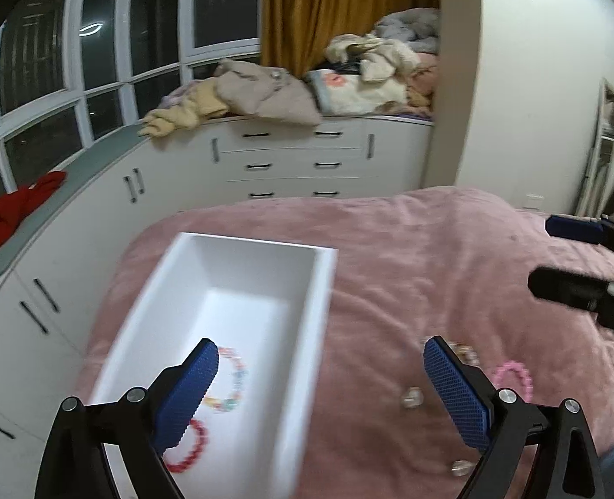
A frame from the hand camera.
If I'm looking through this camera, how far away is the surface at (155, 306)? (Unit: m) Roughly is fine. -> ~0.25 meters
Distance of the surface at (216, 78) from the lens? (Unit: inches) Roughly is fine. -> ~45 inches
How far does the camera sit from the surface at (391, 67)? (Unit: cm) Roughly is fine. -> ~100 centimeters
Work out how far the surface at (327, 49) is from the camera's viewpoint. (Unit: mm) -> ~1143 millimeters
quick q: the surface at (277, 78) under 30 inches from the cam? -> No
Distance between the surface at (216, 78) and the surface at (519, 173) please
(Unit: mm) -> ~1647 millimeters
